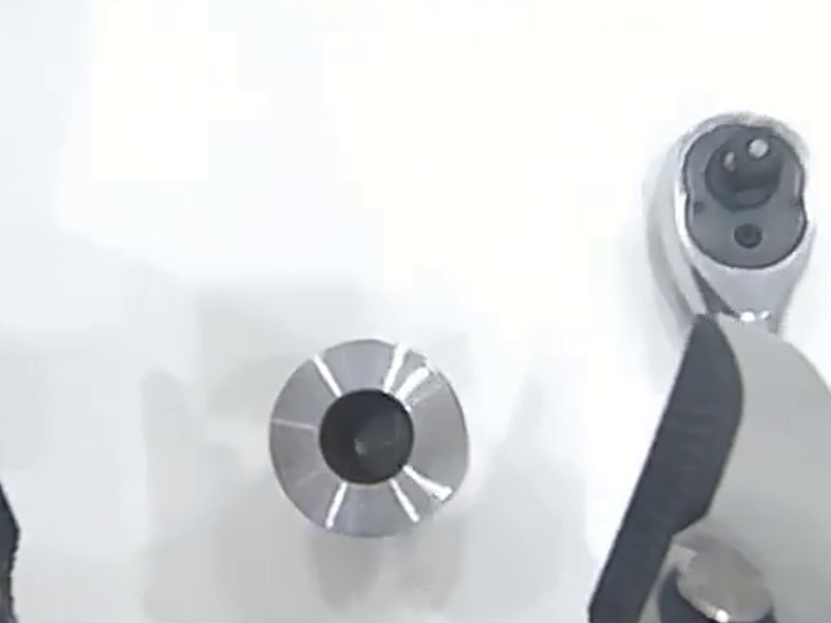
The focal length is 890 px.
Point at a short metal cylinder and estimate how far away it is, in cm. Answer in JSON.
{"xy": [371, 448], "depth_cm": 18.8}
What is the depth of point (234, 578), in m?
0.232
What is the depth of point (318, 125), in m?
0.241
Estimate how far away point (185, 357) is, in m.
0.240
